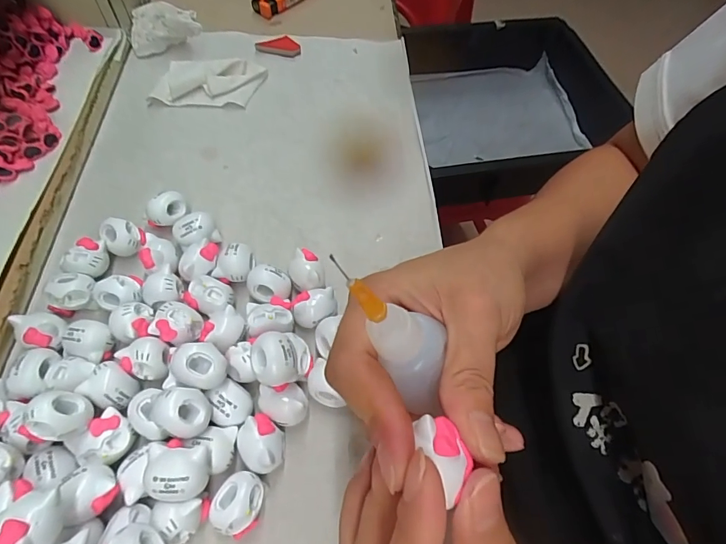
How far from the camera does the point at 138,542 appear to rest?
0.166m

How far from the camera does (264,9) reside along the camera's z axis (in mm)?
402

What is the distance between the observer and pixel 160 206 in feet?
0.879

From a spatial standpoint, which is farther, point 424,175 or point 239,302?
point 424,175

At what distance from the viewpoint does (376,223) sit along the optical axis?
0.289 m

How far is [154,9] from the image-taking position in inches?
14.84

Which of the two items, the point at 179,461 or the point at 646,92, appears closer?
the point at 179,461

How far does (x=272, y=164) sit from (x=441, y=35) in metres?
0.515

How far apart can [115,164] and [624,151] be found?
1.207ft

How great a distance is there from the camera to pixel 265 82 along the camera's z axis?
35.8cm

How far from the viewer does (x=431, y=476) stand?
113mm

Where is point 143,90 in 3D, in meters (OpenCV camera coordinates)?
(-0.173, -0.143, 0.340)

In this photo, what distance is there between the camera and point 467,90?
73.9 centimetres

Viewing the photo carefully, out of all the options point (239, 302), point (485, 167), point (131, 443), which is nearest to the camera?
point (131, 443)

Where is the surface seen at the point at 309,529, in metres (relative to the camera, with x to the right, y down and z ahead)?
(-0.025, 0.120, 0.202)

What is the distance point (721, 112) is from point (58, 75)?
410 mm

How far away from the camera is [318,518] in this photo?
0.204m

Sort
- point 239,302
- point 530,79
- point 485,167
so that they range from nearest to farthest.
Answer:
point 239,302, point 485,167, point 530,79

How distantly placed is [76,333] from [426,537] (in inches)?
7.89

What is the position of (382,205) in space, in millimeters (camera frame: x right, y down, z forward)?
(14, -46, 297)

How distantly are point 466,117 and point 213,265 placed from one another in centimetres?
55.7

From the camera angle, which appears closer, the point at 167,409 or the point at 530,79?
the point at 167,409

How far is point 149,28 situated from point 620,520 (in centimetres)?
47.8
